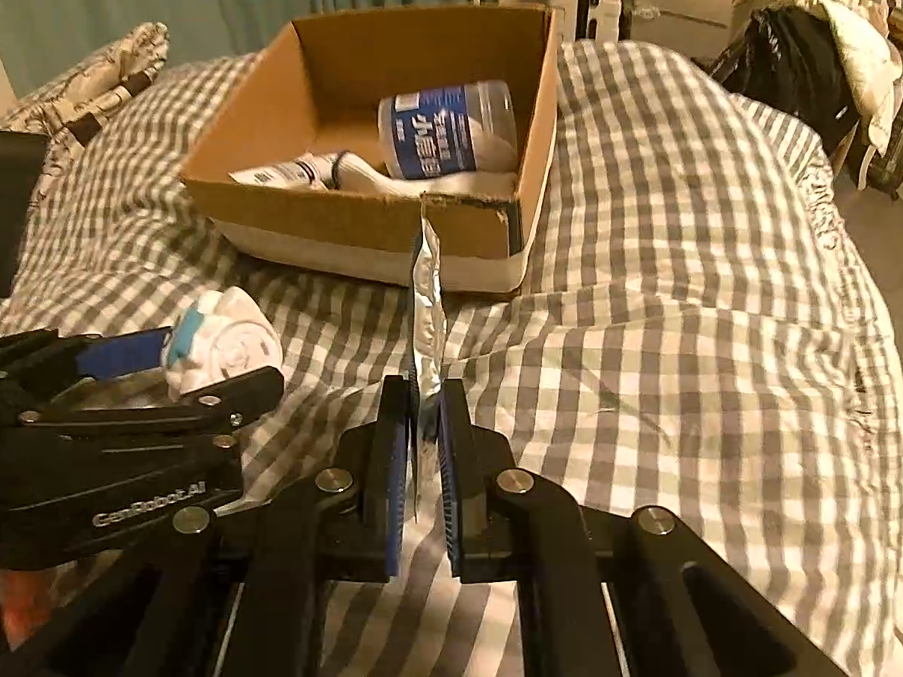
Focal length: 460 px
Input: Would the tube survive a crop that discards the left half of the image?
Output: no
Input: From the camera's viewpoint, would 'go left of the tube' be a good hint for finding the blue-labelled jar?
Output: no
